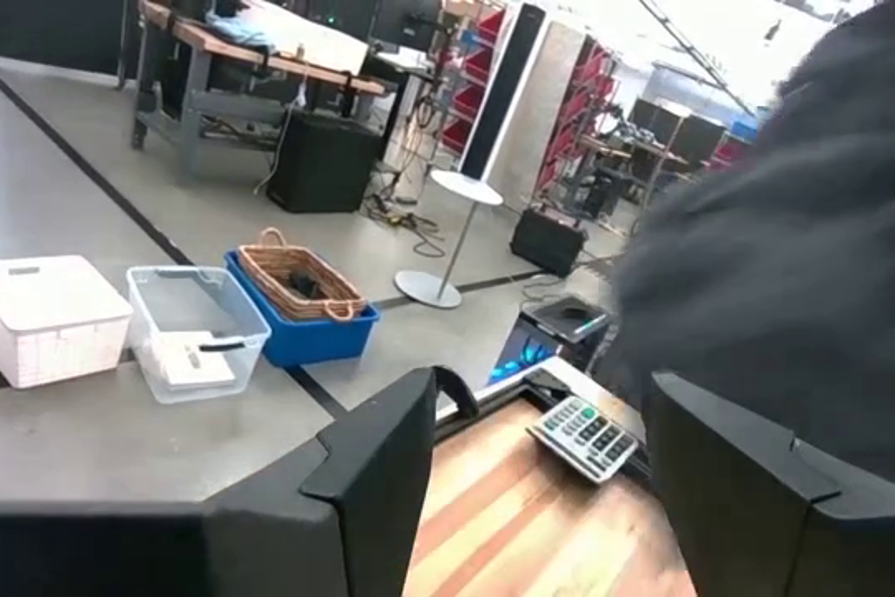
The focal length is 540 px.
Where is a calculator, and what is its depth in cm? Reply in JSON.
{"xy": [575, 430], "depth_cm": 74.2}
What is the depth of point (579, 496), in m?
0.661
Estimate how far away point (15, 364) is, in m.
1.491
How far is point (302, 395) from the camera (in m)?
1.935
